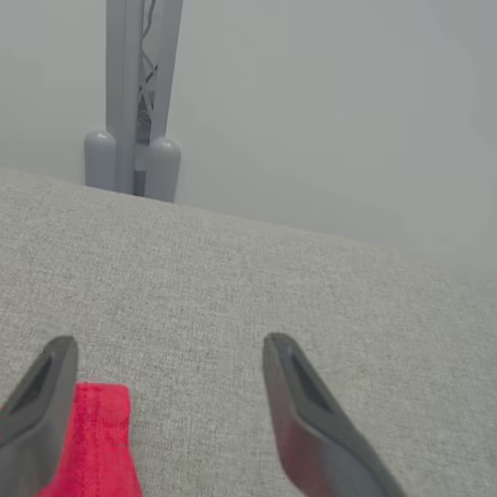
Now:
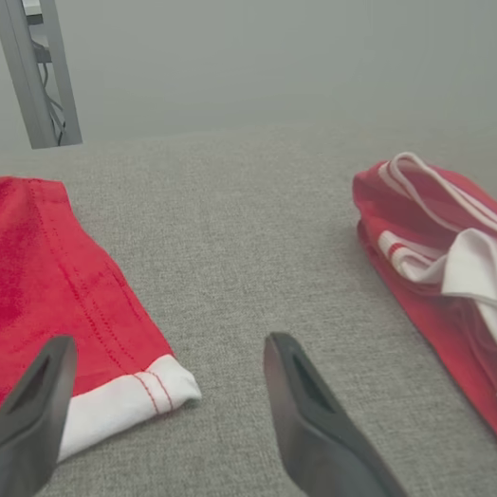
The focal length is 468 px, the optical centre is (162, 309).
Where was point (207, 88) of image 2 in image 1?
[333, 121]
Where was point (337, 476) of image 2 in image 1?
on the gripper
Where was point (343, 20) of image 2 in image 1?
out of view
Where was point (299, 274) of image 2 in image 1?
out of view
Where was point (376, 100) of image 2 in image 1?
out of view
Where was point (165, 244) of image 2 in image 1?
out of view
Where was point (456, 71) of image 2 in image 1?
out of view
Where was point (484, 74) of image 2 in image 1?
out of view
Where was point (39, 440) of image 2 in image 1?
on the gripper
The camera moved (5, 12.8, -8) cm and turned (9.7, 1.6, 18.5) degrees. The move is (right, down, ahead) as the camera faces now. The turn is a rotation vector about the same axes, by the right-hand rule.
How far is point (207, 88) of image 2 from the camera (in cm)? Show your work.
Same point in image 1: (333, 121)
Lens distortion: small
Corrected for the turn = (333, 121) rotated by (-9.7, -1.6, -18.5) degrees = (258, 169)
Disparity in y = 169 - 88 = 81 px
Pixels from centre = 169 - 309 = -140 px
Depth = (focal length * move down - pixels from centre * move ahead) / disparity = (468 * 12.8 - (-140) * (-8)) / 81 = (5990.4 - 1120) / 81 = 4870.4 / 81 = 60.1 cm
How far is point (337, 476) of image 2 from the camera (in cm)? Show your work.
Same point in image 1: it moves with the camera, so can't triangulate
Depth ≈ 7.5 cm
